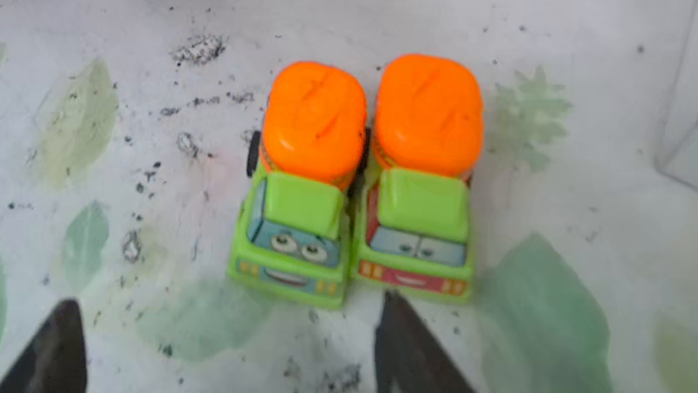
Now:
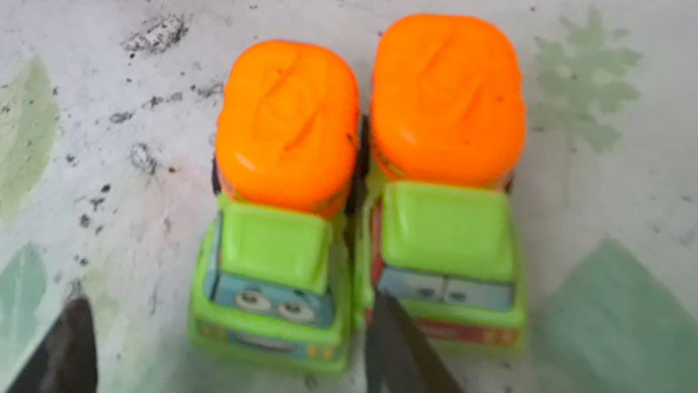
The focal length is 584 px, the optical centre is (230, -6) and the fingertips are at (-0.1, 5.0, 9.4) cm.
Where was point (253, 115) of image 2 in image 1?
[292, 111]
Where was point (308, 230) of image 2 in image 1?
[327, 195]
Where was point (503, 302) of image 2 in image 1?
[458, 257]
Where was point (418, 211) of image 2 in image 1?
[405, 188]
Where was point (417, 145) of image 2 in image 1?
[407, 143]
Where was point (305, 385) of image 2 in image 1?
[309, 317]
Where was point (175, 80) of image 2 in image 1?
[214, 87]
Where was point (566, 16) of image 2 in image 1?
[519, 69]
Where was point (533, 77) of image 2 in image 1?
[491, 112]
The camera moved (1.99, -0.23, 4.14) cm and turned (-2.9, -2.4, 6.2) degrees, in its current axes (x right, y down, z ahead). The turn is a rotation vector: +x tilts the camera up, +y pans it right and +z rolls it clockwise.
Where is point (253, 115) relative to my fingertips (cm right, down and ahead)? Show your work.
Same point in image 1: (292, 111)
Lens distortion: small
Corrected for the turn = (292, 111) rotated by (2.9, 2.4, -6.2) degrees = (327, 73)
Parallax in x = 327 - 253 = 74 px
Pixels from centre = 327 - 230 = 97 px
Depth = (focal length * move right - pixels from centre * move ahead) / parallax = (584 * 1.99 - 97 * 4.14) / 74 = (1162.16 - 401.58) / 74 = 760.58 / 74 = 10.3 cm
Right of the camera = (x - centre x) * depth / focal length = (253 - 230) * 10.3 / 584 = 0.4 cm
Down from the camera = (y - centre y) * depth / focal length = (115 - (-6)) * 10.3 / 584 = 2.1 cm
From the fingertips = (right, down, depth) - fingertips = (0.4, 2.1, 10.3) - (-0.1, 5.0, 9.4) = (0.5, -2.9, 0.9) cm
Is that point where the fingertips would close? no
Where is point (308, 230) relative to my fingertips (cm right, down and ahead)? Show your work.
Same point in image 1: (327, 195)
Lens distortion: small
Corrected for the turn = (327, 195) rotated by (2.9, 2.4, -6.2) degrees = (370, 151)
Parallax in y = 151 - 230 = -79 px
Pixels from centre = 151 - (-6) = 157 px
Depth = (focal length * move down - pixels from centre * move ahead) / parallax = (584 * (-0.23) - 157 * 4.14) / (-79) = (-134.32 - 649.98) / (-79) = -784.3 / (-79) = 9.9 cm
Right of the camera: about 1.3 cm
Down from the camera: about 3.7 cm
From the fingertips = (right, down, depth) - fingertips = (1.3, 3.7, 9.9) - (-0.1, 5.0, 9.4) = (1.4, -1.3, 0.5) cm
Is that point where the fingertips would close? maybe
